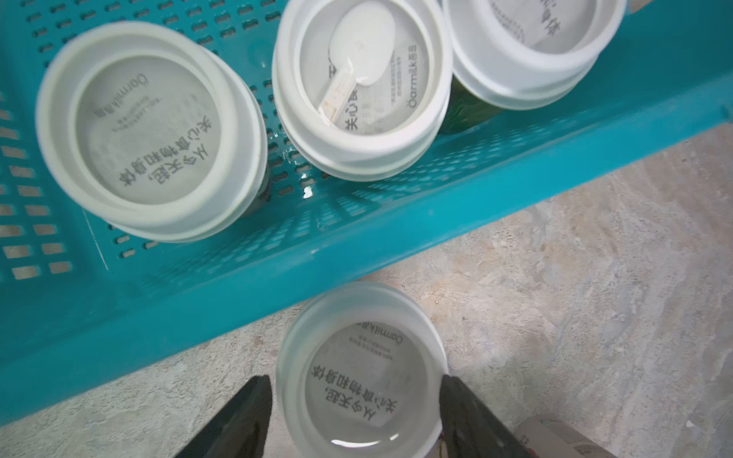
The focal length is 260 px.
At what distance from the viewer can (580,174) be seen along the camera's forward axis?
8.2 centimetres

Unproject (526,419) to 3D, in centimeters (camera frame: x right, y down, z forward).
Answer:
(11.8, 11.9, 17.9)

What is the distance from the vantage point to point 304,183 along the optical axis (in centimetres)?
16.6

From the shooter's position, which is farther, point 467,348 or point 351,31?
point 467,348

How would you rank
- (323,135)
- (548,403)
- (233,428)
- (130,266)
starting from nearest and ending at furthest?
(233,428) → (323,135) → (130,266) → (548,403)

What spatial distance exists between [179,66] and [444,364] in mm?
134

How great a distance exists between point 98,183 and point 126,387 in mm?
143

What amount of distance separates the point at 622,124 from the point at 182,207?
0.147 meters

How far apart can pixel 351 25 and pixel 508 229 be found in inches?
5.89

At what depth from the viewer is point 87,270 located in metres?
0.152

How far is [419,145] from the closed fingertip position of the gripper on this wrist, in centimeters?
8.7

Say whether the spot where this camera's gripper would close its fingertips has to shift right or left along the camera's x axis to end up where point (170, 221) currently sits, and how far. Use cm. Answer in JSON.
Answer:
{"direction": "left", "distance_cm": 6.4}

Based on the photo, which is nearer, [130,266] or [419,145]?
[419,145]

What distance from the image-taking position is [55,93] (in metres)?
0.080

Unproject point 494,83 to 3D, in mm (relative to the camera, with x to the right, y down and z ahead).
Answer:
(54, -57, 100)

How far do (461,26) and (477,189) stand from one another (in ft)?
0.197

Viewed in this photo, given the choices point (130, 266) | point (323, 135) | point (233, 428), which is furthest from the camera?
point (130, 266)

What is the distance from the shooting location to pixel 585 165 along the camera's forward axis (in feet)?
0.270

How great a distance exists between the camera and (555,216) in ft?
0.580

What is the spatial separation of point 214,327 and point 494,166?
0.325 feet

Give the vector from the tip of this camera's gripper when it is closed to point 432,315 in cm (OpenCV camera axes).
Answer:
(5.0, -0.1, 7.7)

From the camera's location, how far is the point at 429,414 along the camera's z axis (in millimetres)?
87

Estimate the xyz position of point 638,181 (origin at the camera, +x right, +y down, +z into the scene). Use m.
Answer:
(0.198, -0.037, 0.180)

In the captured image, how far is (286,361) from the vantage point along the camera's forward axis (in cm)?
8.4

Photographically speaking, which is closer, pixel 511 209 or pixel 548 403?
pixel 511 209

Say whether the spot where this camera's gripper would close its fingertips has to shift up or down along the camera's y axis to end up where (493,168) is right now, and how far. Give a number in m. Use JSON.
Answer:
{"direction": "up", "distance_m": 0.071}

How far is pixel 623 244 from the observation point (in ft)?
0.593
